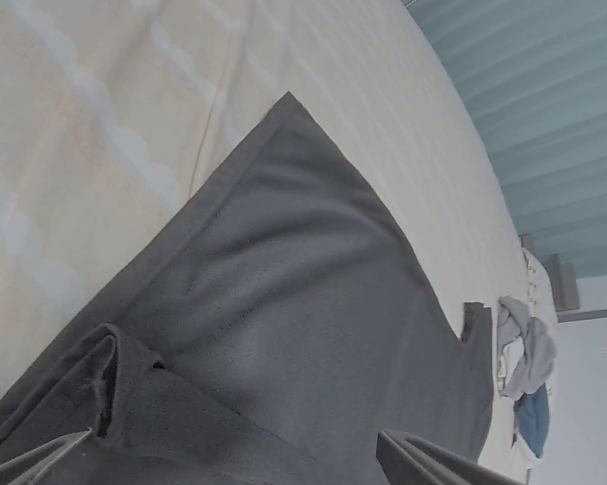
In camera coordinates, the surface at column 187, row 48 has a depth of 19.5 centimetres.
For the surface at column 366, row 110 versus the surface at column 190, row 382, the deeper object is the surface at column 366, row 110.
In this image, the depth of the surface at column 203, row 218 is roughly 16.3 centimetres.
Between the surface at column 3, row 344 and the surface at column 385, row 157, the object deeper in the scene is the surface at column 385, row 157.
The distance of the surface at column 385, row 157 from the surface at column 190, row 382 is about 33.1 centimetres.
Taking depth into account, the surface at column 187, row 48 and the surface at column 203, row 218 are 13.6 centimetres apart.
Relative to the camera, the surface at column 95, row 300 sits at a depth of 11.3 centimetres.
